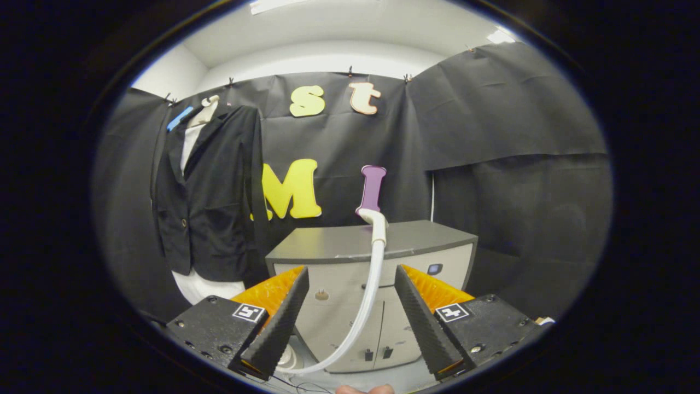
Let me know the depth of the black jacket at <210, 191>. Give it in cm. No need to be exact. Say it as you would aloud.
Thirty-five centimetres
How far back from the lens is the grey cabinet at <350, 243>, in cm? No need to be exact. Say it as you would aloud.
Forty-five centimetres
Compute the depth difference, point <384, 136> minus point <432, 281>. Give it in cm. No need to be exact. Say it as you would aloud.
Eighty centimetres
Quick check: how far is the black jacket at <210, 191> from point <344, 326>, in cm? No need to be exact. Say it as you would aloud.
Fifty-six centimetres
